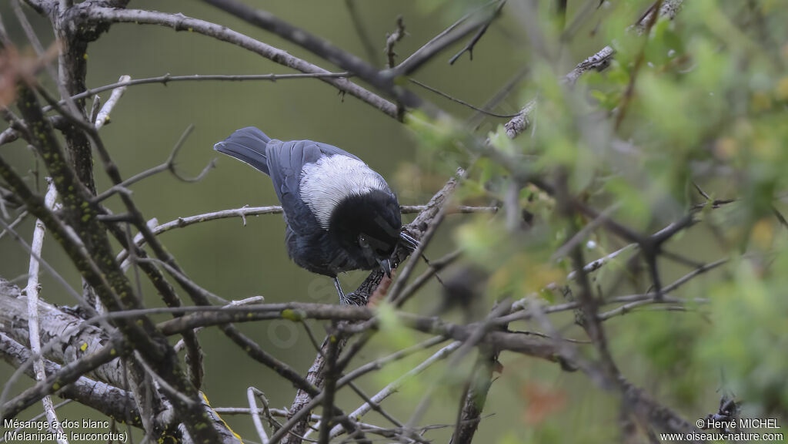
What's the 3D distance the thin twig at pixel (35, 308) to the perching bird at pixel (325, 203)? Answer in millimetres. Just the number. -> 214
